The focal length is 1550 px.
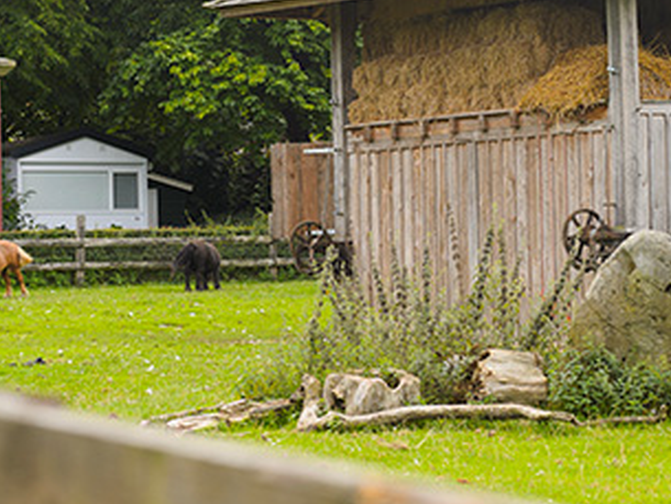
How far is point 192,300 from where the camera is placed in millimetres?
26264

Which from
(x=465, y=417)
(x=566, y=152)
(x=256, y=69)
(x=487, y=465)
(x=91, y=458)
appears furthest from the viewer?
(x=256, y=69)

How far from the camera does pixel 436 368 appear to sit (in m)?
11.9

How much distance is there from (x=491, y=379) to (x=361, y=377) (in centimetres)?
99

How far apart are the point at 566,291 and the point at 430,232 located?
6327 mm

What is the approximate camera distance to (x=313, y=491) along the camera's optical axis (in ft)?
5.24

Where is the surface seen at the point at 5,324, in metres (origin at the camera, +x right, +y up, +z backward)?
(-4.45, -0.97, -21.23)

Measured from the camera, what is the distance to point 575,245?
17.0 m

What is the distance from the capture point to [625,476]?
9.04 meters

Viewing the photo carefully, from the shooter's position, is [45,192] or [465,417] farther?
[45,192]

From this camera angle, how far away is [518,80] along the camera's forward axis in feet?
60.6

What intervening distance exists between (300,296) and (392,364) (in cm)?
1488

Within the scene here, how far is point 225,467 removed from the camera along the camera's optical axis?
5.51 ft

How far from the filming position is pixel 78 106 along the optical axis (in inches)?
1820

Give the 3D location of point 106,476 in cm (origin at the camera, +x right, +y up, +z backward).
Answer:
(-26, -26, -180)

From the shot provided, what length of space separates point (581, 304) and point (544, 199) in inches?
215

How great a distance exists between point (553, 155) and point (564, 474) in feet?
29.8

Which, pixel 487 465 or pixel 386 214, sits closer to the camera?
pixel 487 465

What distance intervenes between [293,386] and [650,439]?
2.98 m

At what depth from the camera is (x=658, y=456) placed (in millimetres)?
9883

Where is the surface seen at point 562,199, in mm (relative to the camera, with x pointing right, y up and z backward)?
(2578, 599, -17583)

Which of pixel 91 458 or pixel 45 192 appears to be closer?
pixel 91 458

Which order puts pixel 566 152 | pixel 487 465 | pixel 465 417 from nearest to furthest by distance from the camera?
pixel 487 465, pixel 465 417, pixel 566 152
